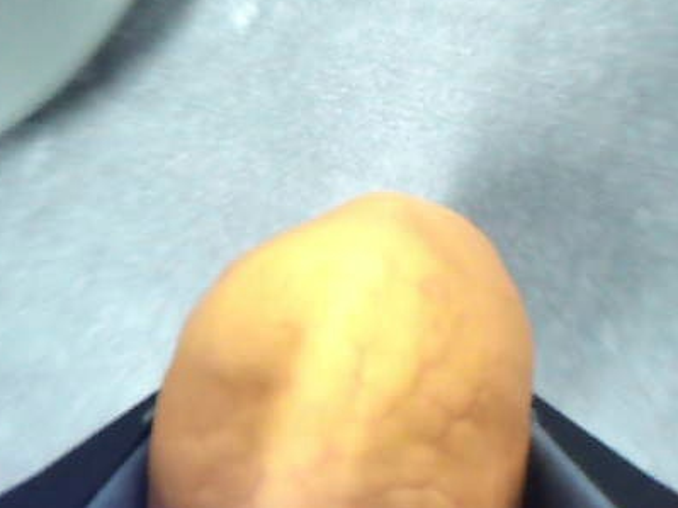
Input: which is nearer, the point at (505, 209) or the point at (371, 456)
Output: The point at (371, 456).
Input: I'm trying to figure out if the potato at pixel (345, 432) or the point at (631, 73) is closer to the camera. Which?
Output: The potato at pixel (345, 432).
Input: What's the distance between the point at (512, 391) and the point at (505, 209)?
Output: Around 13.6 cm.
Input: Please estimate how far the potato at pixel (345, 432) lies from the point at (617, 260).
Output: Around 16.2 cm.
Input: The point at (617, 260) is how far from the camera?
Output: Around 22.4 cm.
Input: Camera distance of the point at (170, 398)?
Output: Around 10.1 cm.
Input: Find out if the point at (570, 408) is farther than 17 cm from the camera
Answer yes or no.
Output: Yes.
